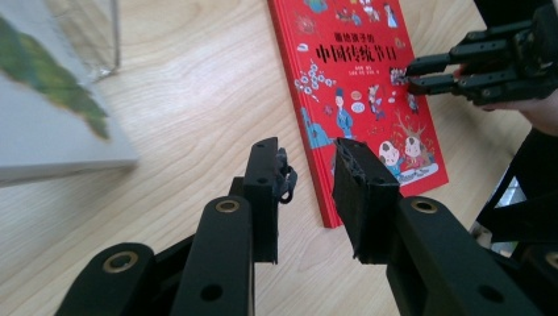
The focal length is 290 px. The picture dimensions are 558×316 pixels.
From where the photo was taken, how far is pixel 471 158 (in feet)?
1.217

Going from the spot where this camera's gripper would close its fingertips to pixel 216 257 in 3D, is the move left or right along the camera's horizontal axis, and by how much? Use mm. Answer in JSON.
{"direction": "left", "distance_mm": 22}

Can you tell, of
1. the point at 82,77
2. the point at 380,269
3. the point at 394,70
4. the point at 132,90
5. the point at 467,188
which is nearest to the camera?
the point at 82,77

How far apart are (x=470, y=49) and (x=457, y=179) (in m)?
0.153

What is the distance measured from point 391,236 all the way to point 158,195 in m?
0.163

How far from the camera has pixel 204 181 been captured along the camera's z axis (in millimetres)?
210

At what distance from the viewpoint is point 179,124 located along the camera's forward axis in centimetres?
20.9

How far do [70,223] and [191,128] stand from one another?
9.6 centimetres

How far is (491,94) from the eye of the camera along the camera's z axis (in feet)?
0.877

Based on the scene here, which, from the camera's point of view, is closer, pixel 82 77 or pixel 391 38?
pixel 82 77

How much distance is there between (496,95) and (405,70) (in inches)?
3.43

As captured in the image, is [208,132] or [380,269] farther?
[380,269]

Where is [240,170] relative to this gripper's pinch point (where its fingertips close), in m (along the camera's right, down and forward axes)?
(-0.040, 0.008, 0.113)

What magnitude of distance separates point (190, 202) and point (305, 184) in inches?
3.87

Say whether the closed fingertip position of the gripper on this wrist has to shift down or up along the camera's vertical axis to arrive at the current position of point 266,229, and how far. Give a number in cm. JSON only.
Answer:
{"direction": "down", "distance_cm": 1.9}

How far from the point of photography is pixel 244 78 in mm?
239

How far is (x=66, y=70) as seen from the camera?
5.80 inches

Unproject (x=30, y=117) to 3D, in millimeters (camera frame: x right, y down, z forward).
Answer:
(-85, -14, 97)

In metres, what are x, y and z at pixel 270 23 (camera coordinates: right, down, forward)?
(-0.008, -0.123, 0.260)

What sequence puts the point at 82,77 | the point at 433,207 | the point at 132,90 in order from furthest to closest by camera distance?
the point at 132,90 → the point at 82,77 → the point at 433,207

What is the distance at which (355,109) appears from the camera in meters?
0.276

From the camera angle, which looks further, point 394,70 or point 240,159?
point 394,70

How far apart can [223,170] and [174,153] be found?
3.7 centimetres

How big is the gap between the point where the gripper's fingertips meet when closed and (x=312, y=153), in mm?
136

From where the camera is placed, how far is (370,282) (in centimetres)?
26.4

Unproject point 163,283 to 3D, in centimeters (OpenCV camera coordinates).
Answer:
(-2.6, 2.8, 6.4)

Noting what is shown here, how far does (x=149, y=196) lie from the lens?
0.630 feet
